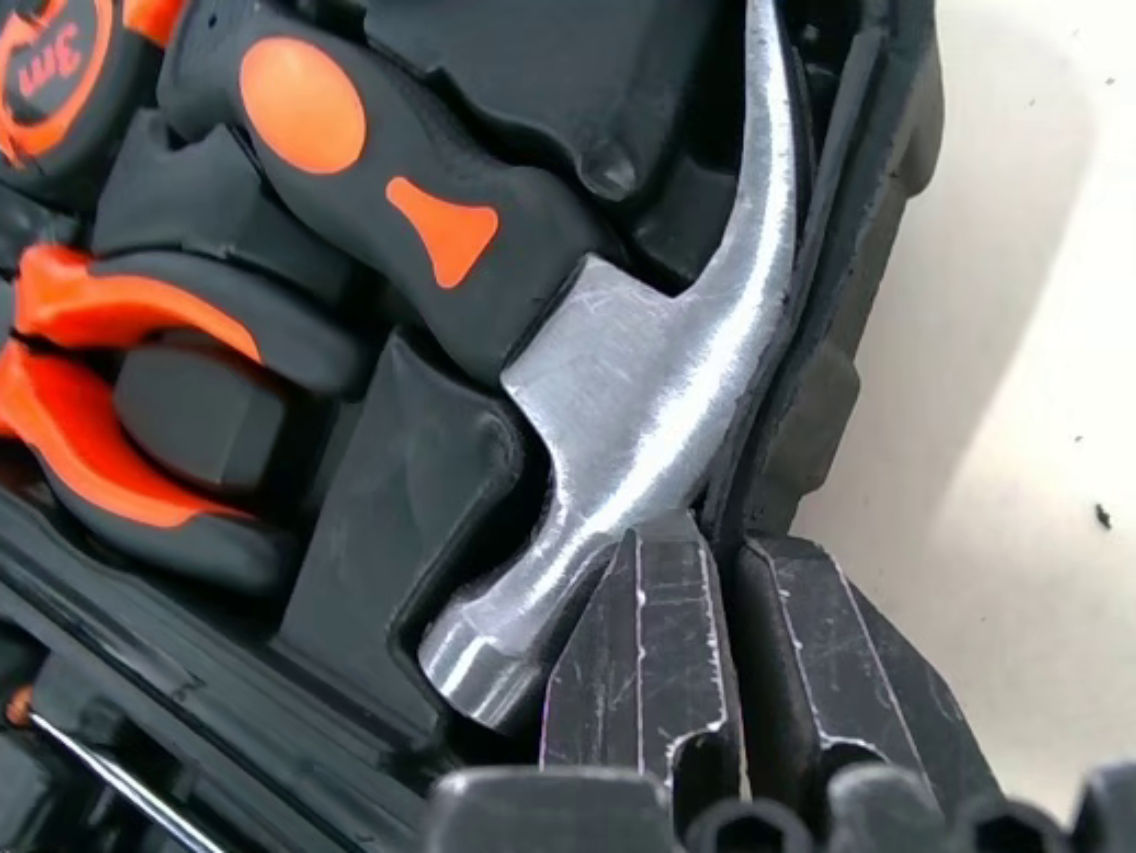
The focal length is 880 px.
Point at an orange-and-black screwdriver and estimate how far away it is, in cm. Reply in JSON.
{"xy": [481, 240], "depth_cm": 12.4}
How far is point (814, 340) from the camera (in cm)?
10.0
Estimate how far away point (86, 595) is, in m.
0.146
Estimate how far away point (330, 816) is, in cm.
12.5
